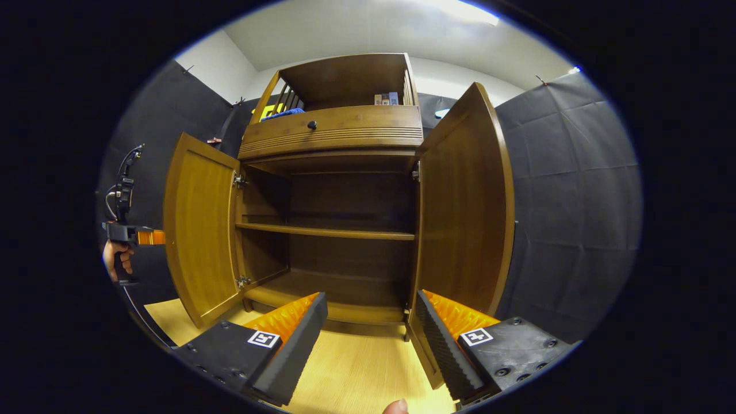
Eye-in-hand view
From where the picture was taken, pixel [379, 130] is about 16.8 inches away.
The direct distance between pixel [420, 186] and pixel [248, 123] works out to 46.5 inches.
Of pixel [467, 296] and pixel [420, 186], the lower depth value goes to pixel [467, 296].
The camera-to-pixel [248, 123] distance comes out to 34.7 inches.
